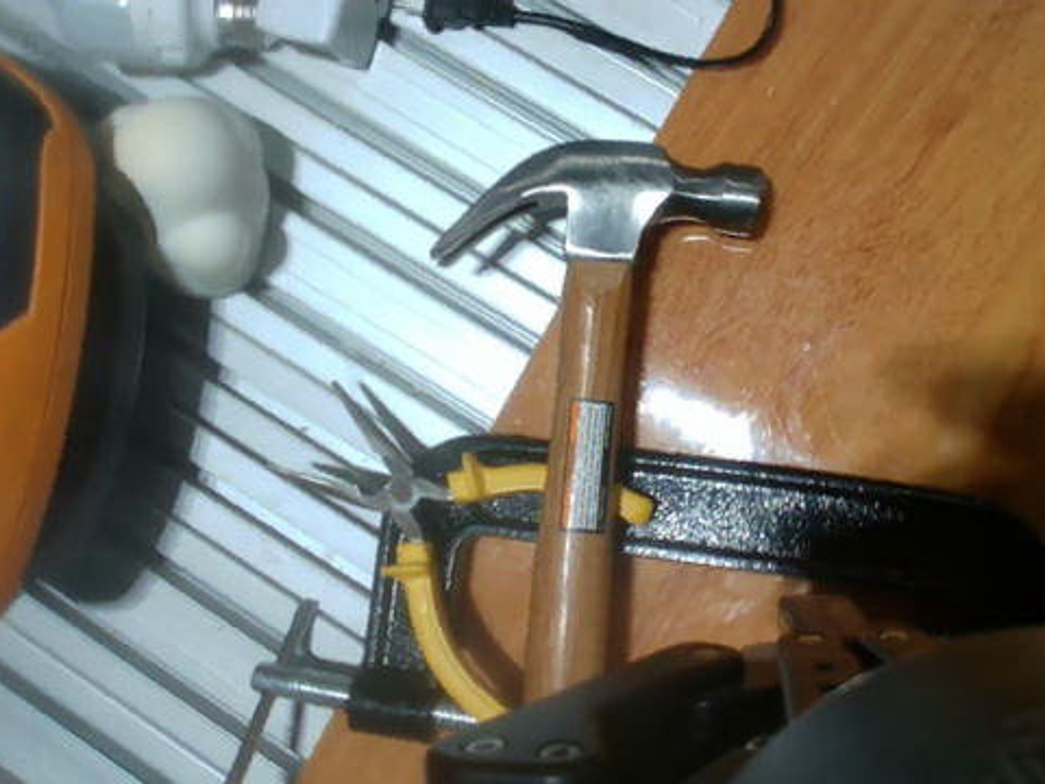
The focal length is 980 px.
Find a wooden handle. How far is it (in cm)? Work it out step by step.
Position in the image: (571, 606)
Edges: (548, 479), (613, 486)
Apparent size = sqrt((613 - 548)^2 + (486 - 479)^2) = 65 px
Actual size ≈ 2.7 cm
Distance from the camera = focal length * actual size / apparent size = 980 * 2.7 / 65 = 40.7 cm
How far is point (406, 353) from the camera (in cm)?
46.1
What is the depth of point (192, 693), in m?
0.473
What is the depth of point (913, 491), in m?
0.414
